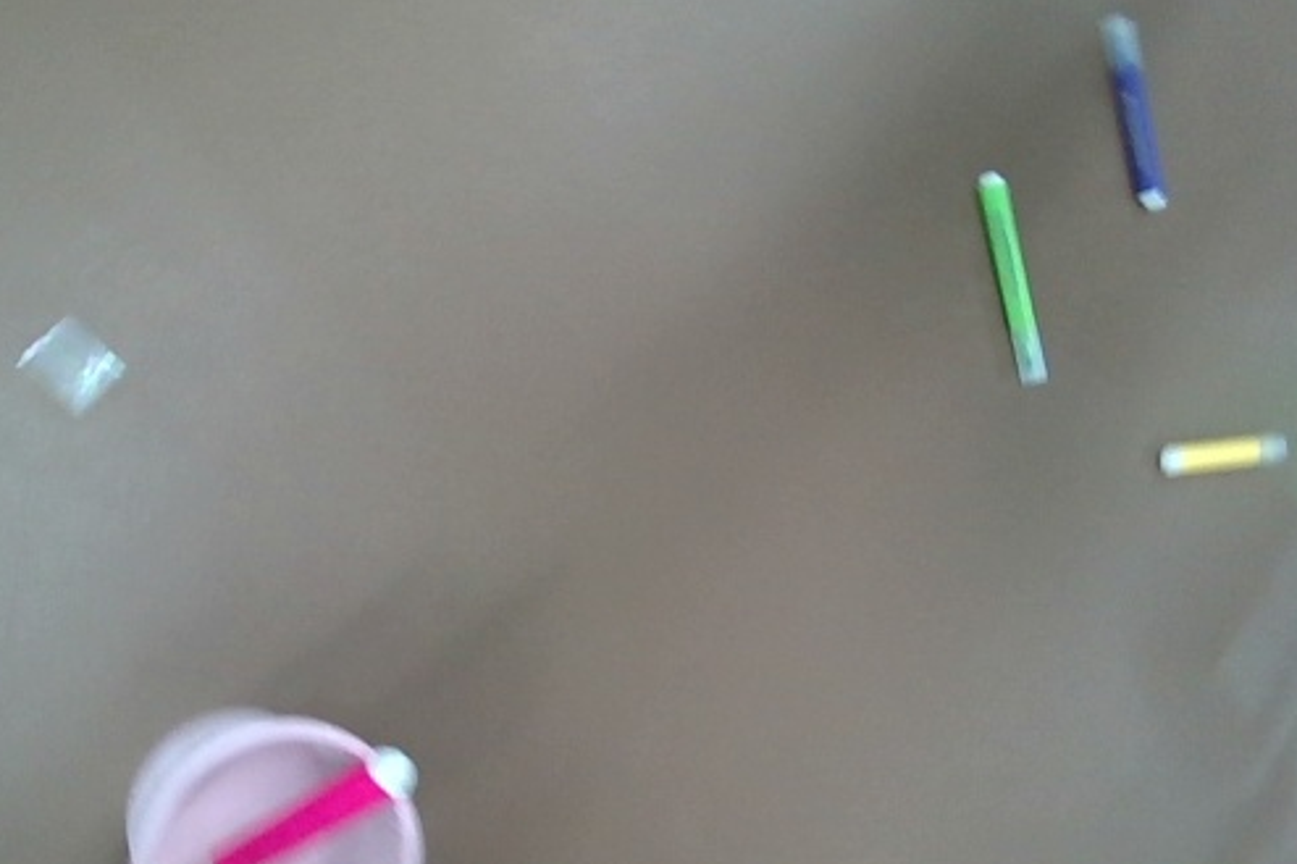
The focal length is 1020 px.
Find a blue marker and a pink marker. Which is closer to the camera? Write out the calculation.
Blue marker: at (1119, 32), depth ~ 71.8 cm
Pink marker: at (379, 781), depth ~ 33.0 cm
Compare the depths: 33.0 < 71.8
Closer to the camera: pink marker
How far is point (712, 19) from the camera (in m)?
0.555
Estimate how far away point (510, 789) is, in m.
0.452
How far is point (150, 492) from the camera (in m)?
0.401
